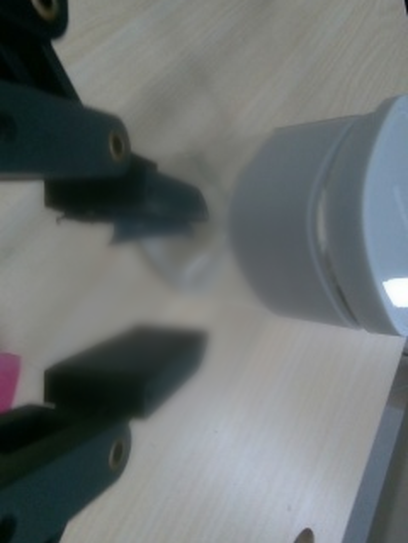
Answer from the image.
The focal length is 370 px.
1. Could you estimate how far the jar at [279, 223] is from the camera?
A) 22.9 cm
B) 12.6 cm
B)
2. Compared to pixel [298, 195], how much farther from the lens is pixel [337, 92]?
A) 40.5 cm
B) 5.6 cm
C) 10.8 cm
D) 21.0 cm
D)
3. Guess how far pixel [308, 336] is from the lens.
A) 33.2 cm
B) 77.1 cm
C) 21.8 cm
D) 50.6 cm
A)
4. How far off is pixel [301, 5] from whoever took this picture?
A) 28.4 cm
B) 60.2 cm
A)
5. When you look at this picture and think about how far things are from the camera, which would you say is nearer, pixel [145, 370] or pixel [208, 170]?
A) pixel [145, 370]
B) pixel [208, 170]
A)
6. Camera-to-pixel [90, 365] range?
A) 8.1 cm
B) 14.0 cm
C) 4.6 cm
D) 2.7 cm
A)
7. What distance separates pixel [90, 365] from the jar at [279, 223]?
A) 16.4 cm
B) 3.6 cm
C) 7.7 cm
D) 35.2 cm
C)
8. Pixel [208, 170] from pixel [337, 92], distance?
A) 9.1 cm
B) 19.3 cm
B)
